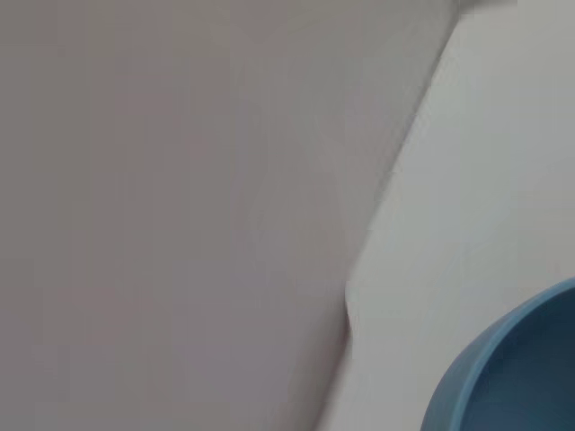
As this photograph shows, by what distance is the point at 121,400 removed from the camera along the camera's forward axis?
0.311 m

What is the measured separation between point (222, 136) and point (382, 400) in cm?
22.3

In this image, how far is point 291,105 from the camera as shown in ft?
1.383

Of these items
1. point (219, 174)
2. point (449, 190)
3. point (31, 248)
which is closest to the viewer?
point (31, 248)

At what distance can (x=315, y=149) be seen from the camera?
1.458ft

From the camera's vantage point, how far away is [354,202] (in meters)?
0.483

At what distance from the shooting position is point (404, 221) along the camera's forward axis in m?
0.503

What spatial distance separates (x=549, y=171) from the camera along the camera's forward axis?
17.71 inches

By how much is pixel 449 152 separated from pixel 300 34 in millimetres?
195

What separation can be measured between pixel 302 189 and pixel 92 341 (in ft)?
0.651

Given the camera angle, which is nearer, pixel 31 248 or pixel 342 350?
pixel 31 248

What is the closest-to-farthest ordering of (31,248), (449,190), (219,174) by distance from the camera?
(31,248), (219,174), (449,190)

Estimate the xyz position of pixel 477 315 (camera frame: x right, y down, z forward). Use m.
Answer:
(0.143, 0.072, 0.404)

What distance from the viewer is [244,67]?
1.259 feet

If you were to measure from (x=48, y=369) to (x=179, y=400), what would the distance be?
0.087 m

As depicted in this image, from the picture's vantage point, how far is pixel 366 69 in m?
0.499

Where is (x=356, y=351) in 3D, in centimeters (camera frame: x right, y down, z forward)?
(6.0, 10.8, 44.3)

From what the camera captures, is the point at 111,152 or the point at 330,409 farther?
the point at 330,409

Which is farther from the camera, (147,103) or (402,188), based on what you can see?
(402,188)

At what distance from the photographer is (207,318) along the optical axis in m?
0.356

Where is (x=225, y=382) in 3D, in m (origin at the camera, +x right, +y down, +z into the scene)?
(-0.037, 0.110, 0.366)

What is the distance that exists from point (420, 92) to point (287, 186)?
0.793ft

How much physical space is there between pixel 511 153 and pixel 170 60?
0.310m
